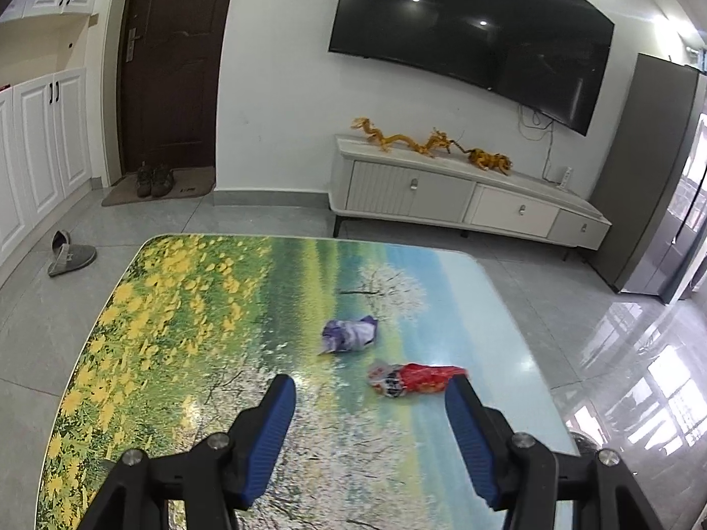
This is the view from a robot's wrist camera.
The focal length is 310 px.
What's the actual width across the purple wrapper at (351, 334)? Tell me briefly.
Roughly 3.5 cm.
How long does the purple wrapper at (351, 334) measure from end to end? Tell me briefly.
Maybe 6.1 cm.
Taking depth into account, what's the distance between the table at (183, 322) and the red wrapper at (421, 378)? Tell me briefly.
Around 28.1 cm.
How far from the camera would you say the table at (183, 322) is? Tell me briefly.
32.3 cm from the camera.
What's the distance to the purple wrapper at (351, 334) from the camera position? Tell me briefly.
It's about 32.3 cm away.
